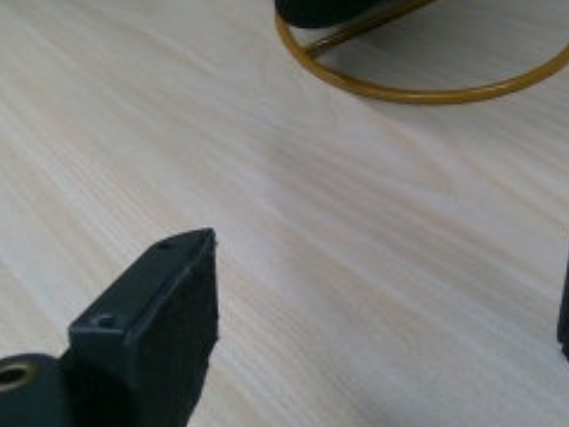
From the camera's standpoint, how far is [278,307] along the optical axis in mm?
172

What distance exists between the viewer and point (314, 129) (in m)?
0.219

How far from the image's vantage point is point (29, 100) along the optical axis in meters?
0.262

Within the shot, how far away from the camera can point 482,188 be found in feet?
0.613

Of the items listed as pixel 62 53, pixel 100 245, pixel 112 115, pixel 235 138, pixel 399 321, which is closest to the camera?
pixel 399 321

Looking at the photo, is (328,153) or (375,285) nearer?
(375,285)

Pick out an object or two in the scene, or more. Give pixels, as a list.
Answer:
- ring (435, 88)

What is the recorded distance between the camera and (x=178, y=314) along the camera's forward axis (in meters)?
0.079

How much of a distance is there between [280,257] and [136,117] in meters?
0.106

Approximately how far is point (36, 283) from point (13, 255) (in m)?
0.019

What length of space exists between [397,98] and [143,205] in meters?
0.114

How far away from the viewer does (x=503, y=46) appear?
0.232m

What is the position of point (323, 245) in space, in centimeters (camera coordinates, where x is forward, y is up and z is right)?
(18.4, -1.1, 1.4)

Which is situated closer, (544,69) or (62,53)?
(544,69)

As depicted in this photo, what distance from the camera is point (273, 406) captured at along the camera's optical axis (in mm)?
153

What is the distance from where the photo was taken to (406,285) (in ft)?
0.552

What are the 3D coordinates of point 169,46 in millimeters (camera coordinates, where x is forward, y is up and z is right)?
(271, 85, -58)

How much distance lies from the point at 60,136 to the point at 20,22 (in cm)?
11.0
